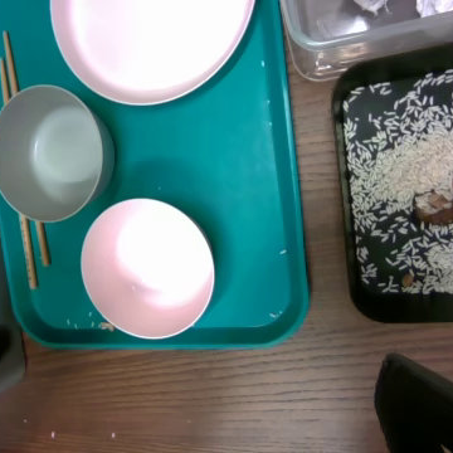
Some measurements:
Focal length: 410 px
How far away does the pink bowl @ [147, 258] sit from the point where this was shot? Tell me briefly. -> The pink bowl @ [147, 258] has a depth from the camera of 38.7 cm.
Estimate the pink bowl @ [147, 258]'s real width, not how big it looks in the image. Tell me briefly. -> A grasp on the pink bowl @ [147, 258] requires a jaw opening of about 12.0 cm.
